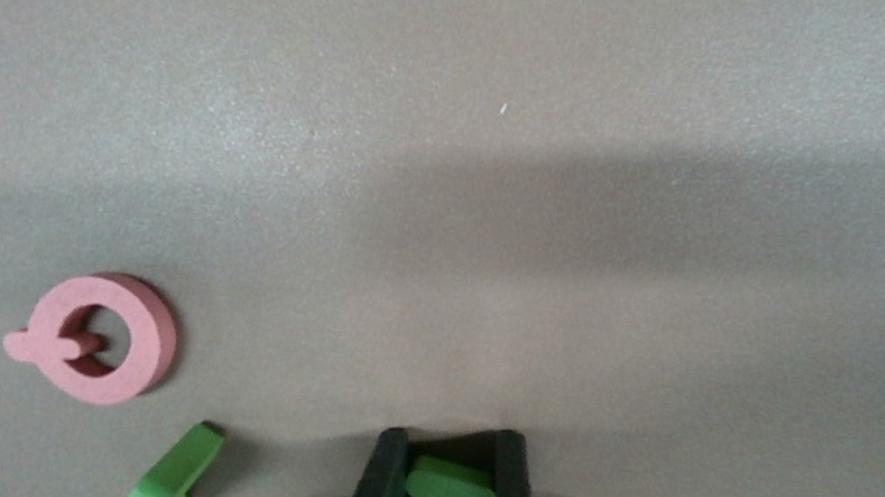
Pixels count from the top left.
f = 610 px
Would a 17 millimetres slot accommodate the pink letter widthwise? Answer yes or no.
no
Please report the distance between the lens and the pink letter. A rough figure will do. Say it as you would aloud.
one hundred fifty-five millimetres
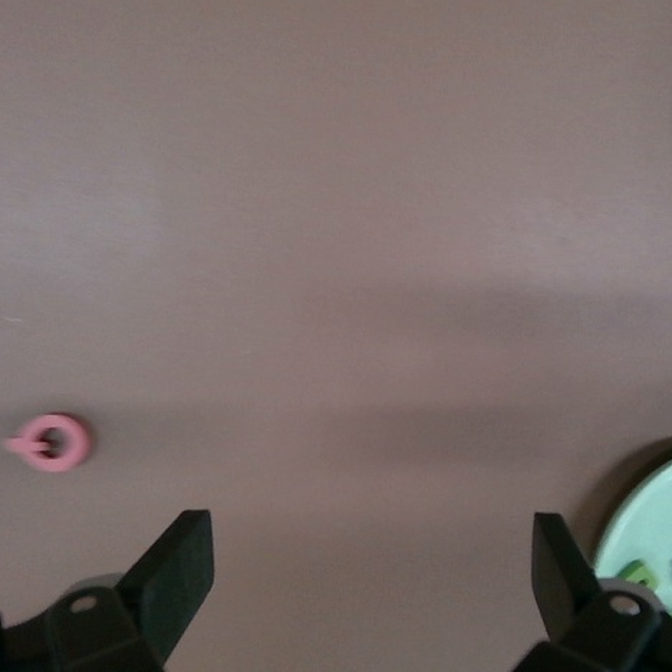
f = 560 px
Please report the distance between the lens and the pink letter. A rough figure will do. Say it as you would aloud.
three hundred ten millimetres
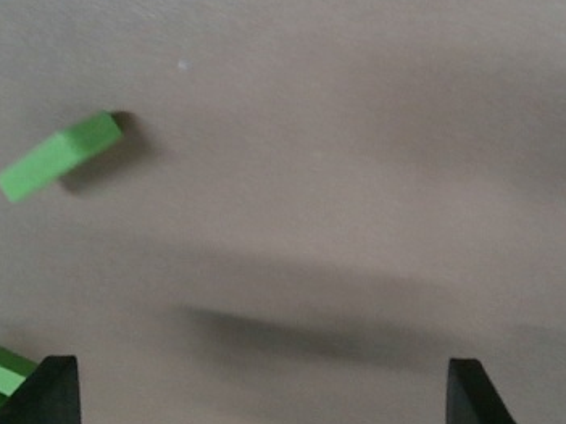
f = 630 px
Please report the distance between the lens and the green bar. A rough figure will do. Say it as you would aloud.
one hundred sixty-three millimetres
